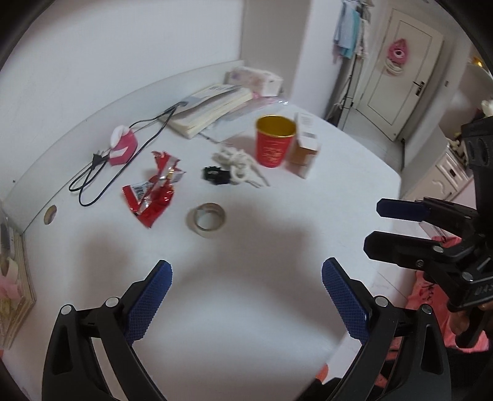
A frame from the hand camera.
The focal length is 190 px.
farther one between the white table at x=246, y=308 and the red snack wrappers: the red snack wrappers
